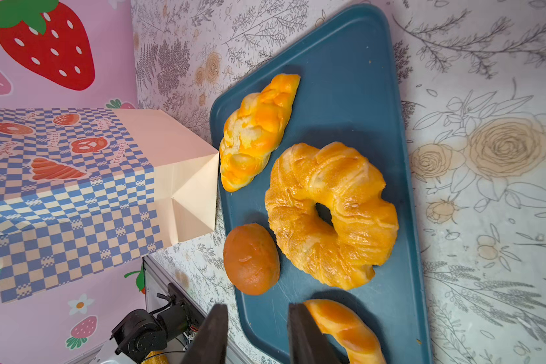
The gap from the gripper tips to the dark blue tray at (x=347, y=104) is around 8.2 in.
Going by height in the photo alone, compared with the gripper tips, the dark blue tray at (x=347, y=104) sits higher.
